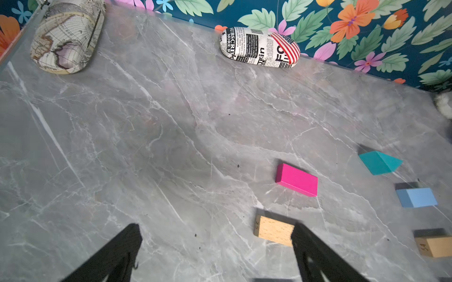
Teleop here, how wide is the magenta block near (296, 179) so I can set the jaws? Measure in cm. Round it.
My estimate is 3cm.
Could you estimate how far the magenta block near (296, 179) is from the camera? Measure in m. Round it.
Approximately 0.24m.
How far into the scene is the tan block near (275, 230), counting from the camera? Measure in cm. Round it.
Approximately 20cm.
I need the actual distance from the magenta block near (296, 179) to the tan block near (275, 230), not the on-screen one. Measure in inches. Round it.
Roughly 3in.
